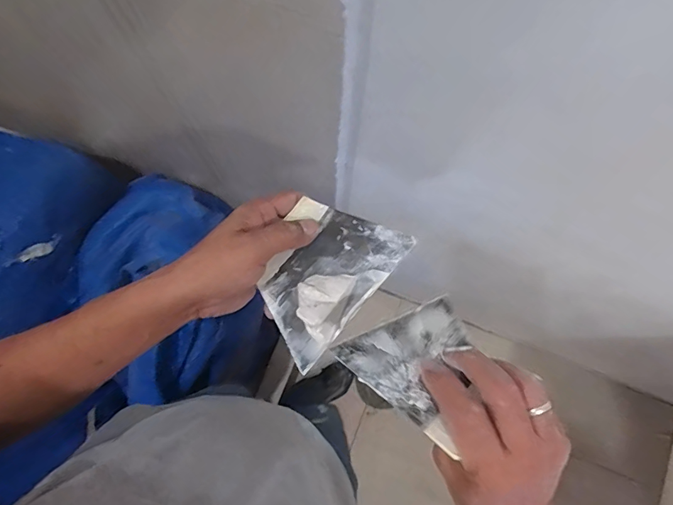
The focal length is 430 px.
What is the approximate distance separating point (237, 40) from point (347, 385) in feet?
3.592

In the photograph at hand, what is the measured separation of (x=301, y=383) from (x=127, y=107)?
904 millimetres

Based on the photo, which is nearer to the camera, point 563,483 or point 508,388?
point 508,388

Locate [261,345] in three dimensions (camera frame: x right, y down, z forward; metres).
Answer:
(-0.216, 0.270, 1.235)

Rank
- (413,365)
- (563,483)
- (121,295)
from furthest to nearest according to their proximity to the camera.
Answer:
(563,483), (121,295), (413,365)

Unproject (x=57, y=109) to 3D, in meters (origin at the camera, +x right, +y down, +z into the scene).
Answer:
(-0.579, -0.296, 0.896)

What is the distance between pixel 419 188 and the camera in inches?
28.23

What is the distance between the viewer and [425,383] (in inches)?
11.38

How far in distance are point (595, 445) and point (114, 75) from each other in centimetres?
180.0

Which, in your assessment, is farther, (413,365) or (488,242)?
(488,242)

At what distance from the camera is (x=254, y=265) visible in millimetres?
333

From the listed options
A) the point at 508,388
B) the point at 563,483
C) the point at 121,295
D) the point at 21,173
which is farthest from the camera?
the point at 563,483

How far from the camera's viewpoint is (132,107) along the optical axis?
0.924 meters

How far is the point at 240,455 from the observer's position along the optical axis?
1.227 feet

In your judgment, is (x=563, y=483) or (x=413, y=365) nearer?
(x=413, y=365)

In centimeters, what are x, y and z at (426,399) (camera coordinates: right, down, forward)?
(6.0, 9.8, 28.4)

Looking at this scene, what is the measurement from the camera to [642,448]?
1.413 metres

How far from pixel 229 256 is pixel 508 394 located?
21.3 centimetres

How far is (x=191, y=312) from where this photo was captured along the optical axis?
0.350 m

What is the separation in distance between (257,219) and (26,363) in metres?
0.216

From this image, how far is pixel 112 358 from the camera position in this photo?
1.155 feet

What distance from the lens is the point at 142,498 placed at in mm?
300

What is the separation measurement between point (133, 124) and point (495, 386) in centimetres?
95.7
